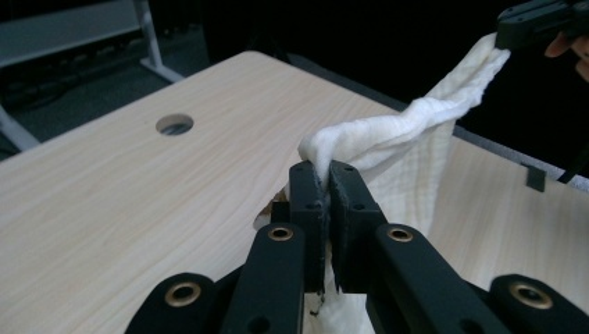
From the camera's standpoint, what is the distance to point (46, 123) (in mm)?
1392

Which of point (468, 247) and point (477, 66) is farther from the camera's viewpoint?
point (468, 247)

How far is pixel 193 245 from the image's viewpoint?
28.8cm

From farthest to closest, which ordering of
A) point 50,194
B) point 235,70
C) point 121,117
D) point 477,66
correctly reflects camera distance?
point 235,70 > point 121,117 > point 50,194 > point 477,66

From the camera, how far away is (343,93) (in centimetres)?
50.7

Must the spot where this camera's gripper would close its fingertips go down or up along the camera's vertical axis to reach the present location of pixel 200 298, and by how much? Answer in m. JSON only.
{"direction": "down", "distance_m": 0.017}

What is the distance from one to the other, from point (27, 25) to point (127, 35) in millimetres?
685

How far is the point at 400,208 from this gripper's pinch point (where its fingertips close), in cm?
9.1

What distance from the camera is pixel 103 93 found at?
1580 millimetres

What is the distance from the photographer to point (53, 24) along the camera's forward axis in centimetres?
132.3

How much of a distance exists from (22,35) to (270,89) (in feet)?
4.629

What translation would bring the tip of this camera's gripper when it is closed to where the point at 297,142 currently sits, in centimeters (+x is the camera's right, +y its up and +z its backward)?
(-0.5, 4.1, -29.5)

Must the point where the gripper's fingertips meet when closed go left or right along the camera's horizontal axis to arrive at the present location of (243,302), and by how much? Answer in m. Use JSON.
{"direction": "left", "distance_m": 0.018}

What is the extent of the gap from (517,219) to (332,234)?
14.09 inches

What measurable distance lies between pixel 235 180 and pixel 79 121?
1.445m

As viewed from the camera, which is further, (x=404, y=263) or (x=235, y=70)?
(x=235, y=70)

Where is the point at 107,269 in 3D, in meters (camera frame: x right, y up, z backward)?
(-0.166, -0.090, -0.265)

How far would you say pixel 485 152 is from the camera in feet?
1.420

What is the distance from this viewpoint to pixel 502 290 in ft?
0.186

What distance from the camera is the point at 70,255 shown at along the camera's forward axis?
0.271 meters

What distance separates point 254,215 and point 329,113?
21.7cm

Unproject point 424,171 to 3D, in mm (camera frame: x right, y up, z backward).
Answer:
(82, -3, -190)

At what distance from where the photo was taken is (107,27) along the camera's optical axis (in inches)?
58.95

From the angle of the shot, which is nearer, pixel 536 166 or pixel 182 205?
pixel 182 205

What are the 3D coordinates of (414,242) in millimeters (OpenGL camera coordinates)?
(27, -17, -69)

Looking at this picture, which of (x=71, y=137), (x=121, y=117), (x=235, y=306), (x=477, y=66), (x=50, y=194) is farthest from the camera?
(x=121, y=117)

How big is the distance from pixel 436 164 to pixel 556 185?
12.88 inches
